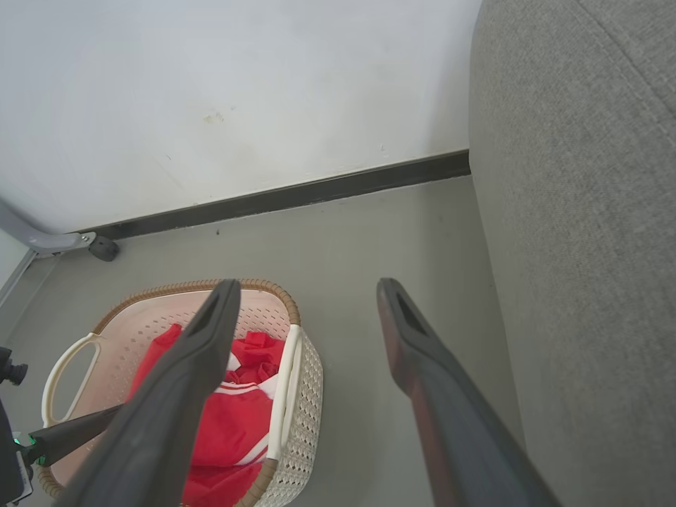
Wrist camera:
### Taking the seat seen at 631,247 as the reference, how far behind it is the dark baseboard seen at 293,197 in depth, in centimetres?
52.7

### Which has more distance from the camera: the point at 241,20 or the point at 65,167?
point at 65,167

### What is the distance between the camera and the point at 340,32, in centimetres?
42.7

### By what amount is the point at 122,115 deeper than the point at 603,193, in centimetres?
41.1

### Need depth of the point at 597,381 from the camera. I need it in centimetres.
12.6

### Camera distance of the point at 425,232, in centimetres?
52.6

